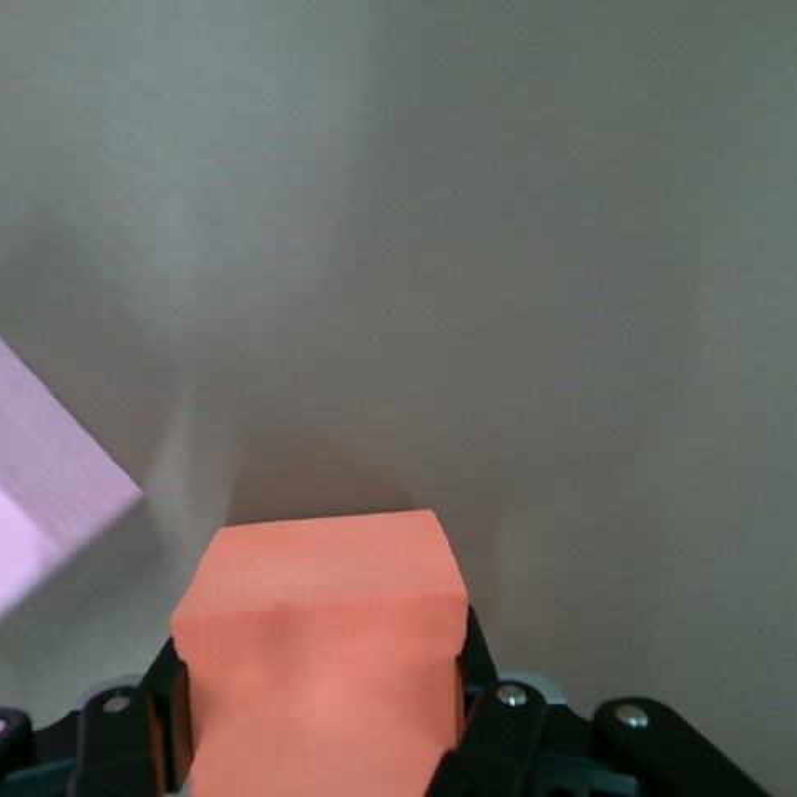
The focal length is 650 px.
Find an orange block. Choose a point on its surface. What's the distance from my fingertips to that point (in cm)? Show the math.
Where the fingertips would meet: at (330, 635), depth ≈ 16.4 cm
Orange block: at (319, 630), depth ≈ 12.3 cm
Forward = object depth − fingertip depth = 12.3 − 16.4 = -4.1 cm
Right of the fingertips ≈ 0.1 cm
Down from the fingertips ≈ -1.6 cm
Straight-line distance = √(forward² + right² + down²) = √((-4.1)² + 0.1² + (-1.6)²) = 4.4 cm
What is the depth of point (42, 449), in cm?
15.0
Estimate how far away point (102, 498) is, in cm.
15.9
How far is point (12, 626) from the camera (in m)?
0.182
